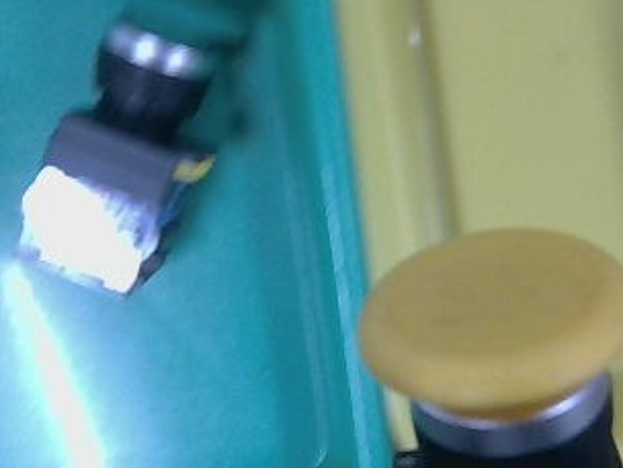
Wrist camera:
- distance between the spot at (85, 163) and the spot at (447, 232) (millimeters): 107
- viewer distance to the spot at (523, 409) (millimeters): 125
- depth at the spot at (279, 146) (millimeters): 301
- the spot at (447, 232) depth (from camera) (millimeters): 291
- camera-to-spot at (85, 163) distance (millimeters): 280
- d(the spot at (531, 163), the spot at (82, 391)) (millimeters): 160
